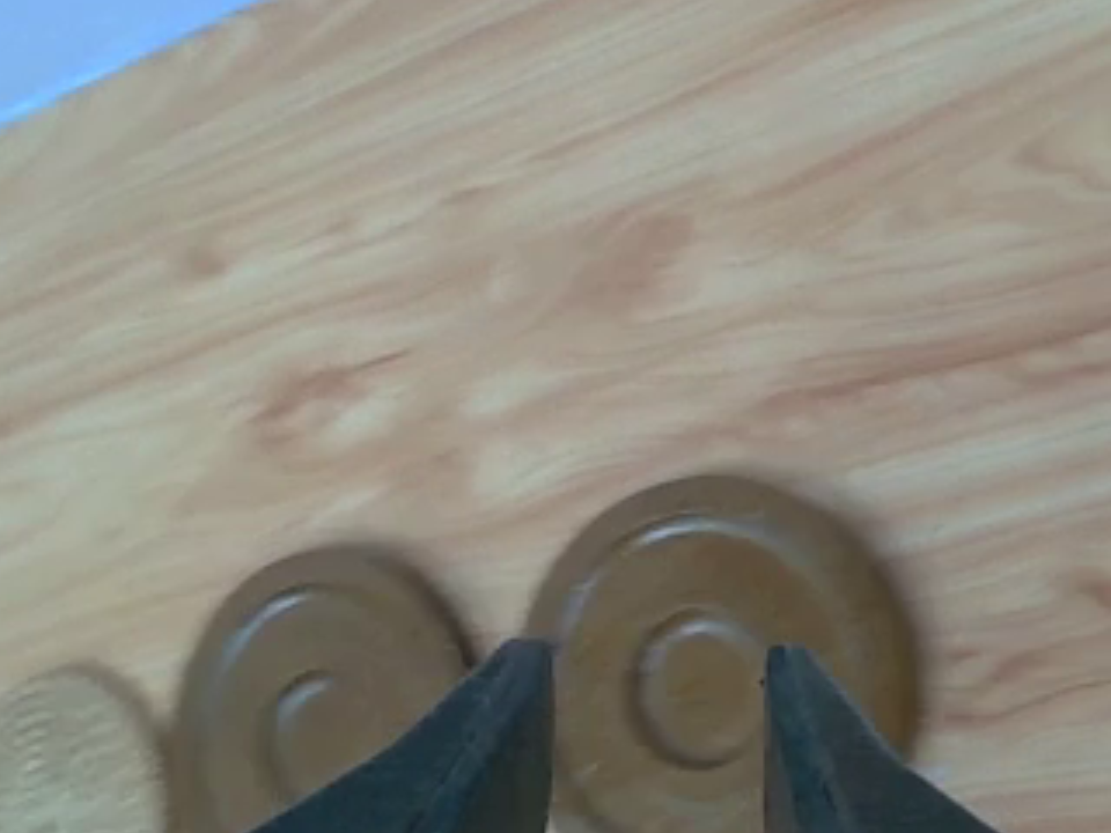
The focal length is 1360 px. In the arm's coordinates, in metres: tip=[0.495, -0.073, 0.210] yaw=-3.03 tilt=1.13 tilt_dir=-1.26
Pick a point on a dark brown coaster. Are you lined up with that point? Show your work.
Dark brown coaster: pixel (703, 570)
Where the gripper would land if it went straight down: (984, 750)
Gap right in the picture ≈ -0.068 m
Gap up in the picture ≈ 0.046 m
Picture right, in the arm's axes = (cos(yaw), sin(yaw)) = (cos(-3.03), sin(-3.03)) = (-0.994, -0.111)
Picture up, in the arm's axes = (-sin(yaw), cos(yaw)) = (0.111, -0.994)
Move = gap right * picture right + gap up * picture up = -0.068 * (-0.994, -0.111) + 0.046 * (0.111, -0.994) = (0.073, -0.038) m
New position = tip + move = (0.495, -0.073) + (0.073, -0.038) = (0.568, -0.111) m
Length of the move = sqrt(0.073^2 + (-0.038)^2) = 0.082 m
Lined up (within 0.02 m)? 0.082 >= 0.02, so no
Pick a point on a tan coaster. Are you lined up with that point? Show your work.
Tan coaster: pixel (53, 813)
Where the gripper would land if it went straight down: (984, 750)
Gap right in the picture ≈ -0.298 m
Gap up in the picture ≈ -0.017 m
Picture right, in the arm's axes = (cos(yaw), sin(yaw)) = (cos(-3.03), sin(-3.03)) = (-0.994, -0.111)
Picture up, in the arm's axes = (-sin(yaw), cos(yaw)) = (0.111, -0.994)
Move = gap right * picture right + gap up * picture up = -0.298 * (-0.994, -0.111) + (-0.017) * (0.111, -0.994) = (0.294, 0.050) m
New position = tip + move = (0.495, -0.073) + (0.294, 0.050) = (0.789, -0.023) m
Length of the move = sqrt(0.294^2 + 0.050^2) = 0.298 m
Lined up (within 0.02 m)? 0.298 >= 0.02, so no
